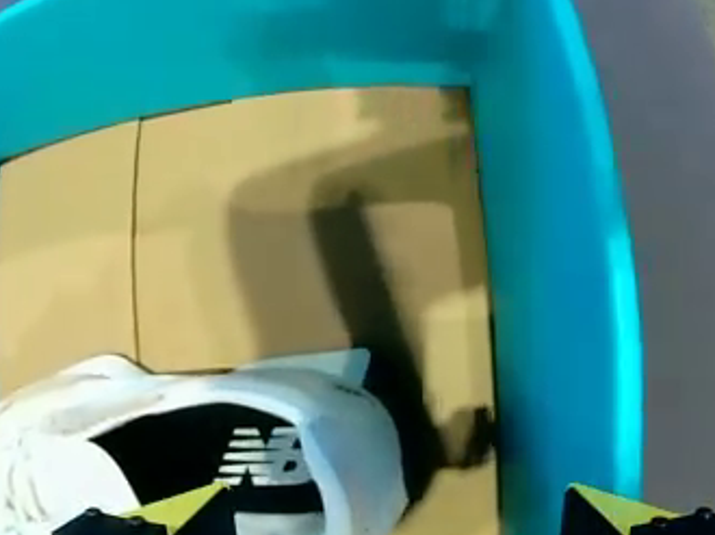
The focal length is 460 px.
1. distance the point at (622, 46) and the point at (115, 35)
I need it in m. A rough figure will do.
0.33m
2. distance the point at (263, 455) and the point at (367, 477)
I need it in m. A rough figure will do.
0.08m
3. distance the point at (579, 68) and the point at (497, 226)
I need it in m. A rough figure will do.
0.11m
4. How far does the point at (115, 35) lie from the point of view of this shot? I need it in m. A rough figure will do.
0.19m
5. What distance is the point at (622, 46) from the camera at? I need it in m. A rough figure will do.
0.27m
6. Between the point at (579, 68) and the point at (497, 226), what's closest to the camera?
the point at (579, 68)
